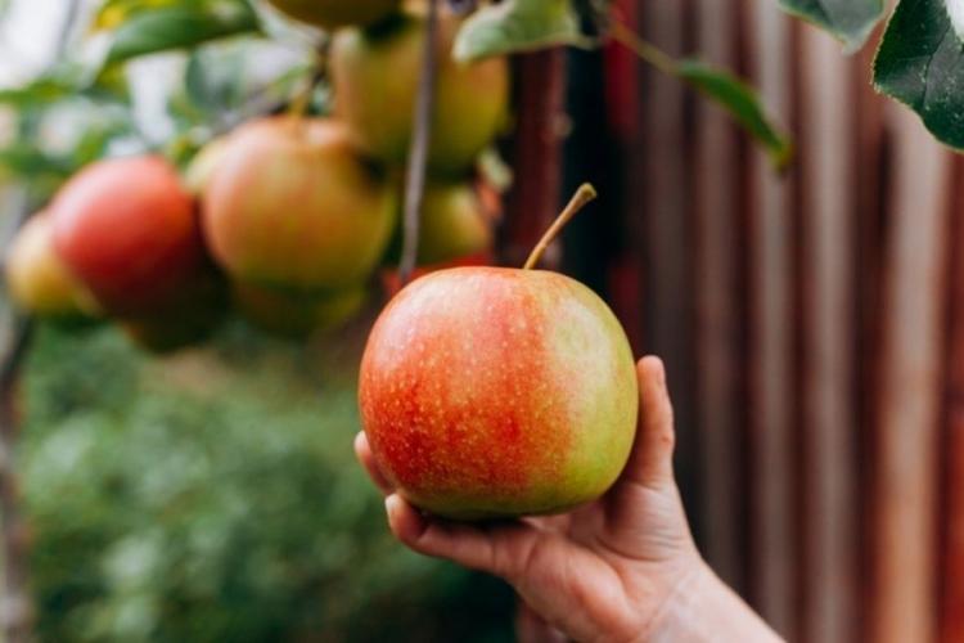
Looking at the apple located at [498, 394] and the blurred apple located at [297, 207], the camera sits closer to the apple.
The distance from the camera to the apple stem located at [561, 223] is 52.0 cm.
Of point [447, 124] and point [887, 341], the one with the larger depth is point [887, 341].
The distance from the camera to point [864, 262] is 86.0 cm.
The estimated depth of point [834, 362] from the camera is 89.1 cm.
